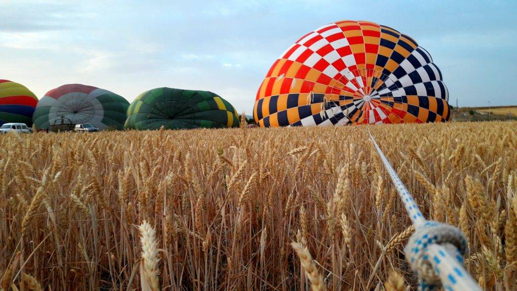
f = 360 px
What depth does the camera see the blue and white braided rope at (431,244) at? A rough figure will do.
The blue and white braided rope at (431,244) sits about 337 cm away.
